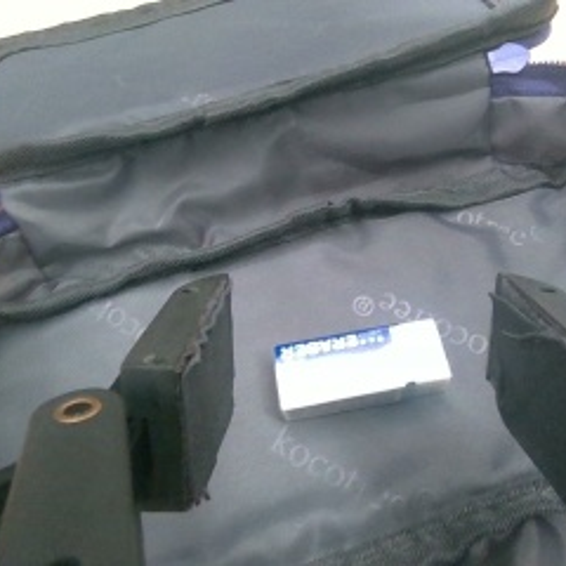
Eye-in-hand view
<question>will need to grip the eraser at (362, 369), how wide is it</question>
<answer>0.019 metres</answer>
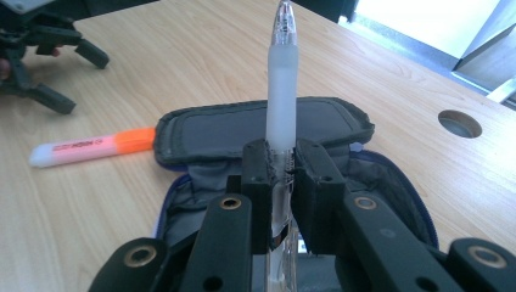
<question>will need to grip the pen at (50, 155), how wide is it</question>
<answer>0.022 metres</answer>
